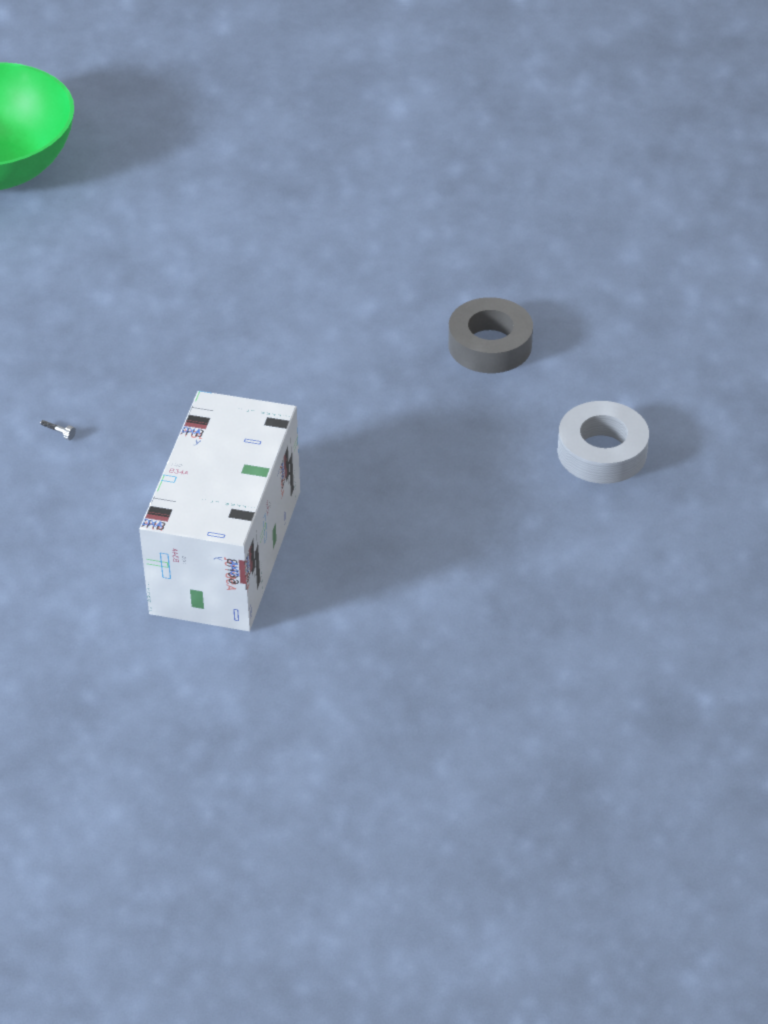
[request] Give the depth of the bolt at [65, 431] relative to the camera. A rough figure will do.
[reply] 153 cm
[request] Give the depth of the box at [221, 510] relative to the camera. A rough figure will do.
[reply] 138 cm
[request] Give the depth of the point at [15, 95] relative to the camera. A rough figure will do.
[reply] 177 cm
